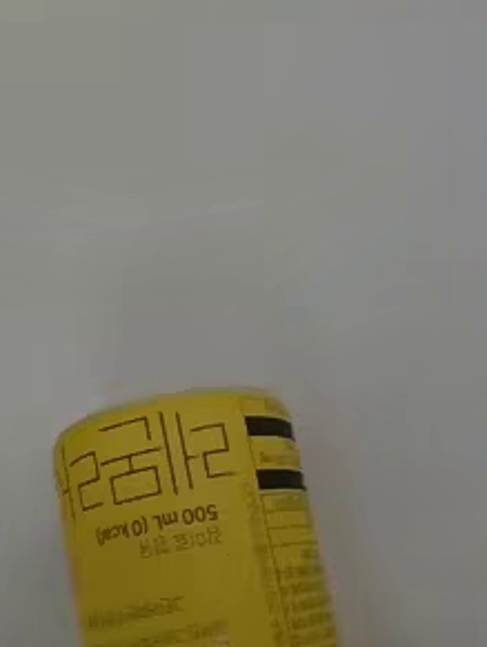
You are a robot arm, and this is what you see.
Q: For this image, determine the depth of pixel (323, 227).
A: Maybe 27.0 cm.
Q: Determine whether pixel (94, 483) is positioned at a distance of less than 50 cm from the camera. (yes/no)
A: yes
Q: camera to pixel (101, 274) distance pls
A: I'd estimate 28.5 cm.
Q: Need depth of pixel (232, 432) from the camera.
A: Looks like 20.6 cm.
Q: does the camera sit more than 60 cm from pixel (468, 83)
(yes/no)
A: no
